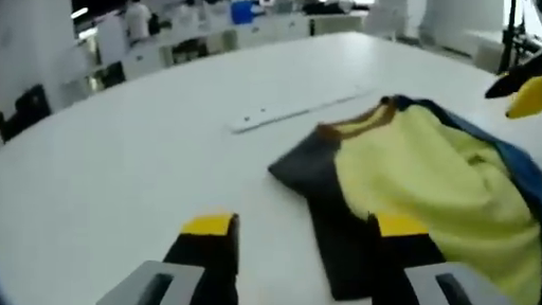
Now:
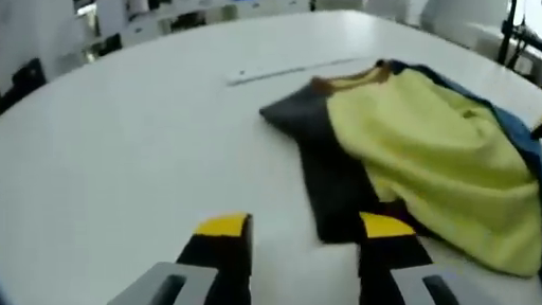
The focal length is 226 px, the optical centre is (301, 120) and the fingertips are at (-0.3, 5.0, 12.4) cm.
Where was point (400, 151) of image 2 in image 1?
[408, 210]
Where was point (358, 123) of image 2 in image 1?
[366, 179]
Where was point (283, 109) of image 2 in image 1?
[291, 164]
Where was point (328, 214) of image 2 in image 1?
[342, 279]
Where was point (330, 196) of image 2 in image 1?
[343, 263]
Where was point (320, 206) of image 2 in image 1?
[332, 269]
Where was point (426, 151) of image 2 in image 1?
[433, 210]
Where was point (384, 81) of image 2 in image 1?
[390, 121]
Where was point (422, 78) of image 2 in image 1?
[428, 116]
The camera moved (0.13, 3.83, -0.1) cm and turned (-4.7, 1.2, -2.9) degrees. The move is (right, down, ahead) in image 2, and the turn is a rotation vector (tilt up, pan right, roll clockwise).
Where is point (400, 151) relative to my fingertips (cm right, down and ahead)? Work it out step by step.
Same point in image 1: (408, 210)
Lens distortion: too large to triangulate
Depth ~ 15.4 cm
Right of the camera ~ 7.3 cm
Down from the camera ~ 2.3 cm
From the fingertips = (right, down, depth) - fingertips = (7.3, 2.3, 15.4) - (-0.3, 5.0, 12.4) = (7.6, -2.7, 3.0) cm
Between the fingers? no
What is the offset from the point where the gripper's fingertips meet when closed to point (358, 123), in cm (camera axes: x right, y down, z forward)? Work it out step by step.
Same point in image 1: (366, 179)
Lens distortion: too large to triangulate
Depth ~ 18.7 cm
Right of the camera = (x - centre x) * depth / focal length = (358 - 301) * 18.7 / 226 = 4.7 cm
Down from the camera = (y - centre y) * depth / focal length = (123 - 120) * 18.7 / 226 = 0.2 cm
From the fingertips = (right, down, depth) - fingertips = (4.7, 0.2, 18.7) - (-0.3, 5.0, 12.4) = (5.0, -4.8, 6.3) cm
Between the fingers? no
